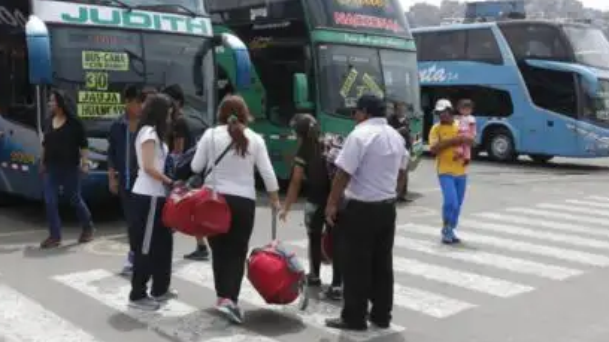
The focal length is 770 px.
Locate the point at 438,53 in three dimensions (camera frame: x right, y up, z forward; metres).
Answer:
(3.91, 3.47, 22.81)

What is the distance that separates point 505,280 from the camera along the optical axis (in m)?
7.47

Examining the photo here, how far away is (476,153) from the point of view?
2303 centimetres

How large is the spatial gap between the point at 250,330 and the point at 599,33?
18417 millimetres

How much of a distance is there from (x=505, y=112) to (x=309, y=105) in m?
9.83

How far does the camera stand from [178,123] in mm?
7533

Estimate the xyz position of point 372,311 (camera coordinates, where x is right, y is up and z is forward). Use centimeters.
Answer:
(49, -102, 577)

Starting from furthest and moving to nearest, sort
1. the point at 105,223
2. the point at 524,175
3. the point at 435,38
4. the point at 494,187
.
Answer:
the point at 435,38
the point at 524,175
the point at 494,187
the point at 105,223

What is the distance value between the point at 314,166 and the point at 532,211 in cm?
647

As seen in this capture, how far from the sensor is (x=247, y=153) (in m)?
5.75

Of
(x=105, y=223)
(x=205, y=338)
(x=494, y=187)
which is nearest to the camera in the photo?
(x=205, y=338)

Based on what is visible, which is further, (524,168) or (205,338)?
(524,168)

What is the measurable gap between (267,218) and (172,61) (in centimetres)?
260

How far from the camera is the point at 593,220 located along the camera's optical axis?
1145cm

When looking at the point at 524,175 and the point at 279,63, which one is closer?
the point at 279,63

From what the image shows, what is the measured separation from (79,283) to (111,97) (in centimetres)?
333

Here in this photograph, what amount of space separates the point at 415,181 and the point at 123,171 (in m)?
10.1

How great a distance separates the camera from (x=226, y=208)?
5.57 meters

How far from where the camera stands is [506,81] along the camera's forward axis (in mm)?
21028

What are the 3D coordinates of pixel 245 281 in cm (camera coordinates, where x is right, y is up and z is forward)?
(-55, -102, 719)

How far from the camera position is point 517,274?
774 centimetres

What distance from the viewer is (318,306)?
638 centimetres

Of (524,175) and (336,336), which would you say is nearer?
(336,336)
